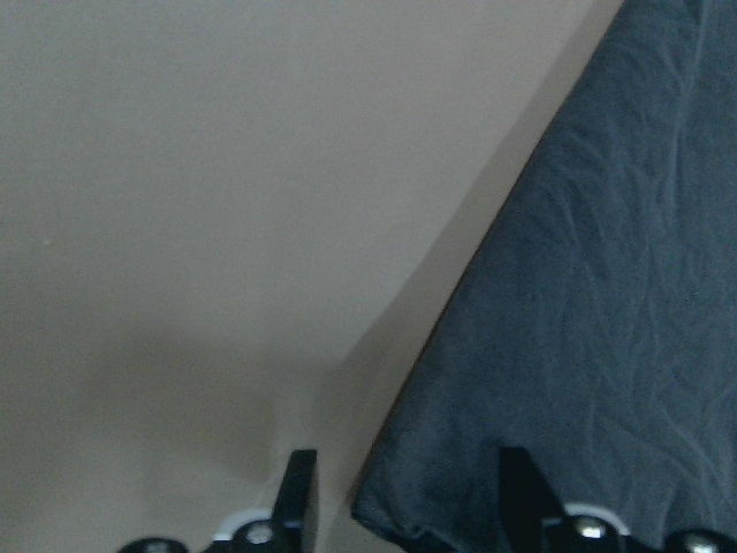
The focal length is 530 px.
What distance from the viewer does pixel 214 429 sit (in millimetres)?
155

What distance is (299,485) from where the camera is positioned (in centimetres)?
12.9

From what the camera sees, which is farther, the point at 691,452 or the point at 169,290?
the point at 691,452

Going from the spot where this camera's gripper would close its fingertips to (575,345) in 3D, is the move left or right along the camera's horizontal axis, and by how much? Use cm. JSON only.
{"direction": "right", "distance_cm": 5.1}

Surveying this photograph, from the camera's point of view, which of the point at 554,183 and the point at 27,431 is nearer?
the point at 27,431

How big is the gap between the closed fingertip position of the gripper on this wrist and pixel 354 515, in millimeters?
22

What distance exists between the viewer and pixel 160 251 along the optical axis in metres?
0.153

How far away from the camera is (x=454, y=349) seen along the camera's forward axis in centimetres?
15.8

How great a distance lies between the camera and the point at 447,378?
6.14 inches

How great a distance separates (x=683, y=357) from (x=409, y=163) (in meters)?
0.113

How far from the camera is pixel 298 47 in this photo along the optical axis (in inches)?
6.40

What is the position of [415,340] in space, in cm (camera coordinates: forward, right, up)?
(16.2, 1.3, -2.0)

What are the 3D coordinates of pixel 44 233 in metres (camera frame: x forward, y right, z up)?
(0.146, -0.090, 0.012)

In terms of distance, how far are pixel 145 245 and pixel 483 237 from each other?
0.101 m

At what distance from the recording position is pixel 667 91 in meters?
0.200

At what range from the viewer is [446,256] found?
0.165m

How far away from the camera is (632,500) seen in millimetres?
167

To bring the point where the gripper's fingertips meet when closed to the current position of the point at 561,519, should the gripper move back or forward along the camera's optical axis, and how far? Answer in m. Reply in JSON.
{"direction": "back", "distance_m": 0.047}

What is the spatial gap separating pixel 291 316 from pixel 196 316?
0.090 ft

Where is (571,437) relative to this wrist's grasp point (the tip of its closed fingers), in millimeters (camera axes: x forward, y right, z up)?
(3, 49, 9)

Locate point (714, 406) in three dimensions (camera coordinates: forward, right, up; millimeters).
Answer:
(182, 117, -45)

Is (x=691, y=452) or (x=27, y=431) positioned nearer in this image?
(x=27, y=431)

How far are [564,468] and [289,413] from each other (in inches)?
3.35

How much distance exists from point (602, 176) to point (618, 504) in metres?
0.104

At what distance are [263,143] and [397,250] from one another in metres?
0.052
